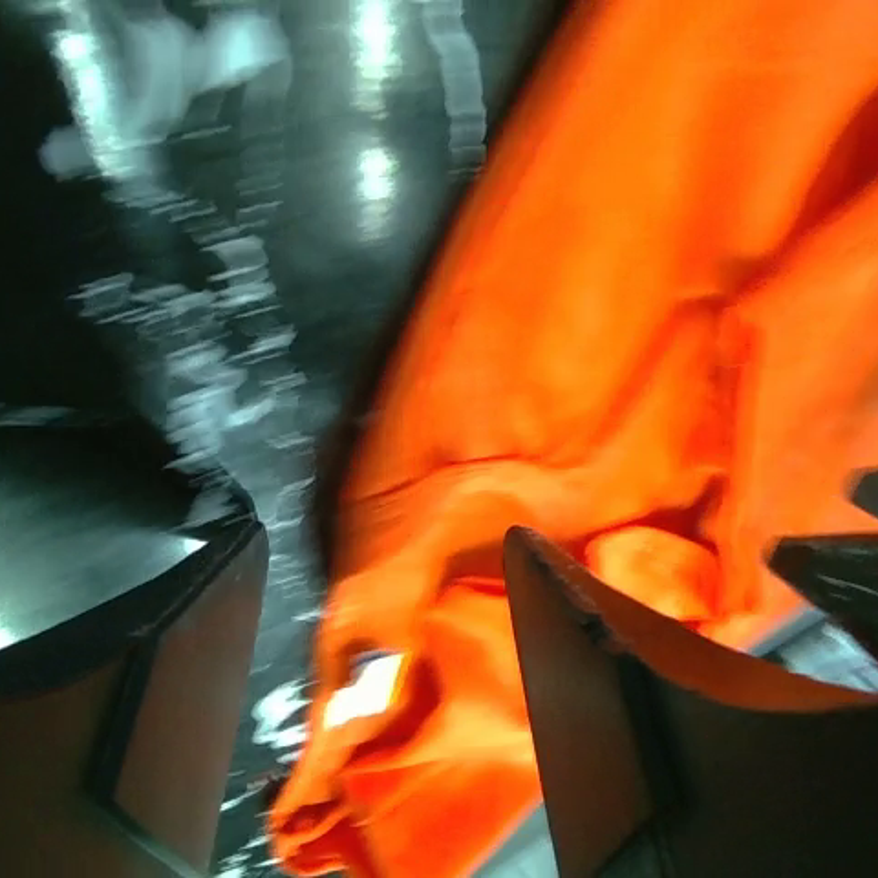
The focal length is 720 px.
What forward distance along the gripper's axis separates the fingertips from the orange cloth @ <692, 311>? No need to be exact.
Still 2 inches.
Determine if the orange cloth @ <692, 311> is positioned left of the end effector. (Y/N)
N.
